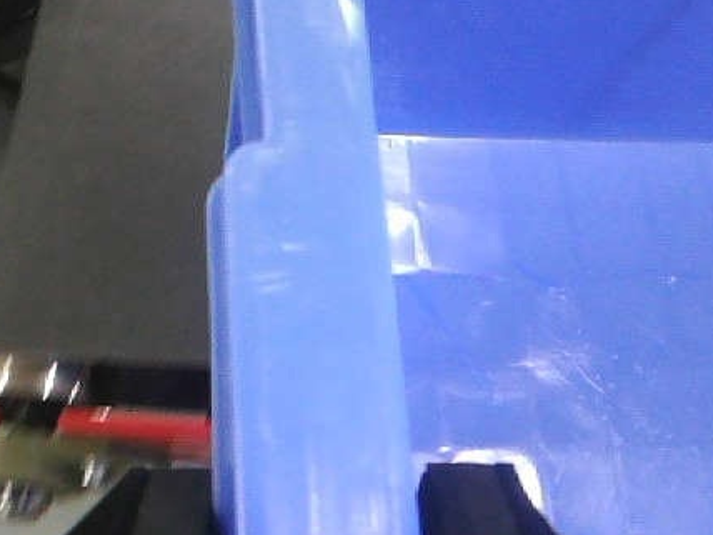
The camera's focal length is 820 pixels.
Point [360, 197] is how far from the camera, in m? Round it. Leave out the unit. 0.10
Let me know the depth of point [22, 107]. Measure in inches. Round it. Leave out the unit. 21
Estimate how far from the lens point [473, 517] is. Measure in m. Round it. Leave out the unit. 0.09
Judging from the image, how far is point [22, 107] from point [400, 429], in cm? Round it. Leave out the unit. 50
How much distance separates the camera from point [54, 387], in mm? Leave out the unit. 438
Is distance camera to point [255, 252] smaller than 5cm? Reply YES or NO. NO.
